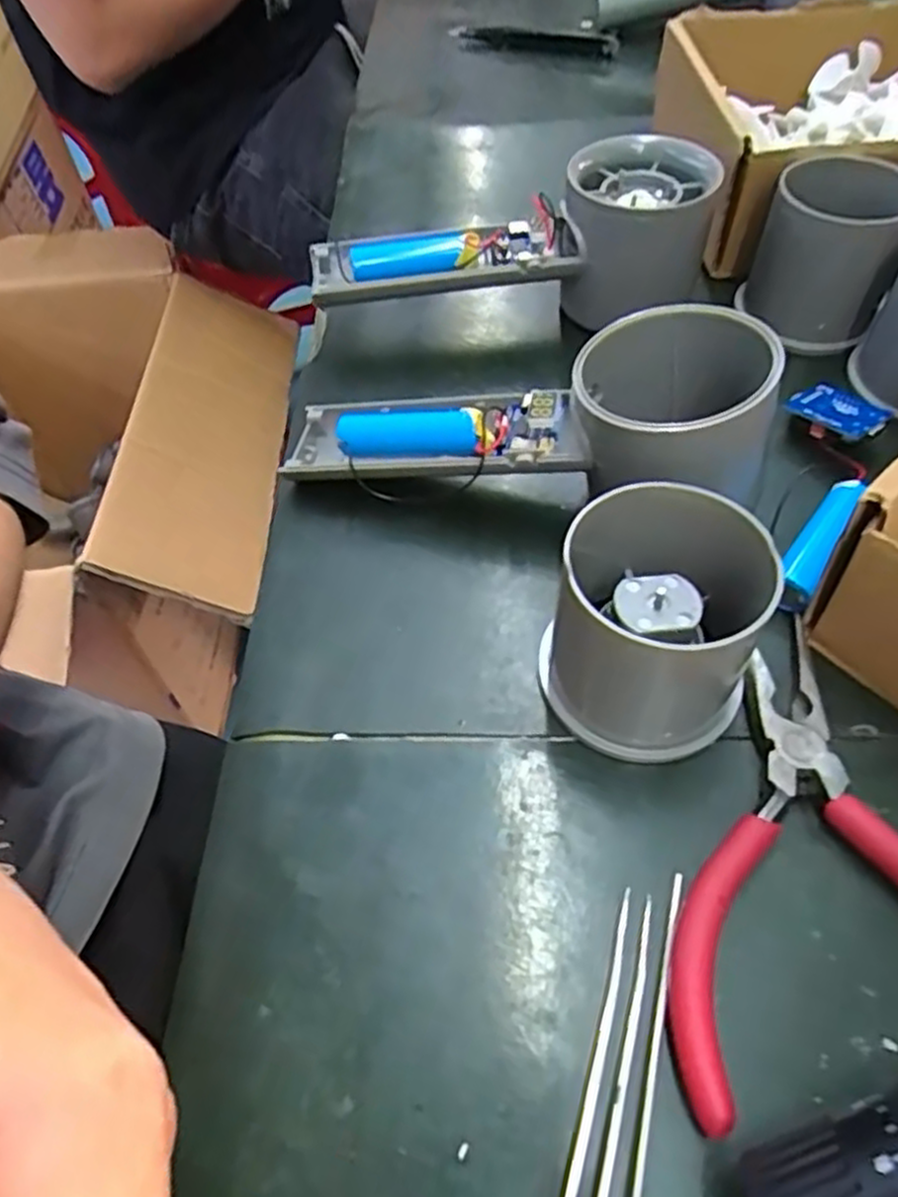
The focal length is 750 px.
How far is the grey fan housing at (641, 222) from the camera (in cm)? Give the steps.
Edge pixels: (608, 137), (608, 325)
Physical size ≈ 7.4 cm
Size in pixels = 325 - 137 = 188 px
Distance from the camera = focal length × physical size / size in pixels = 750 × 7.4 / 188 = 29.5 cm
